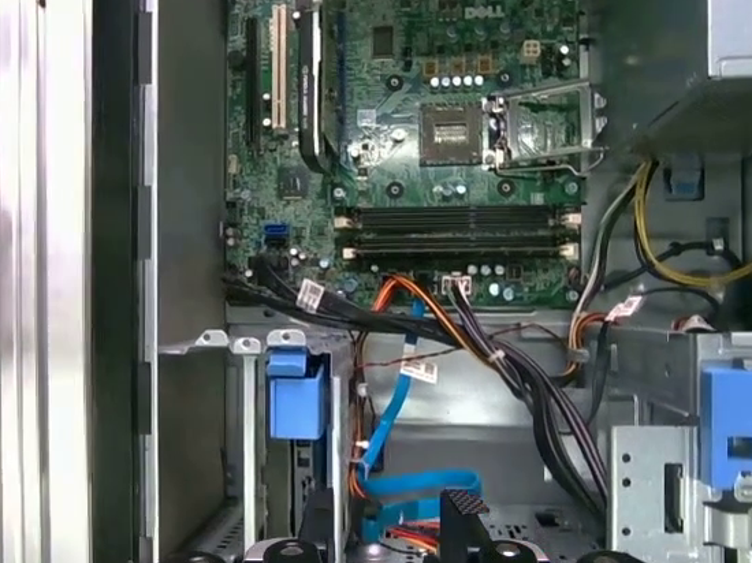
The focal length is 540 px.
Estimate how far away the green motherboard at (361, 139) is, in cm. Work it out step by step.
True size ≈ 24.3 cm
Edge pixels: (229, 139), (581, 139)
Size in the image = 581 − 229 = 352 px
Distance from the camera = focal length × true size ÷ size in the image = 540 × 24.3 ÷ 352 = 37.3 cm
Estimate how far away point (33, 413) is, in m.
0.422
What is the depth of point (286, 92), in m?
0.374
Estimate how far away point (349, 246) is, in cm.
36.5
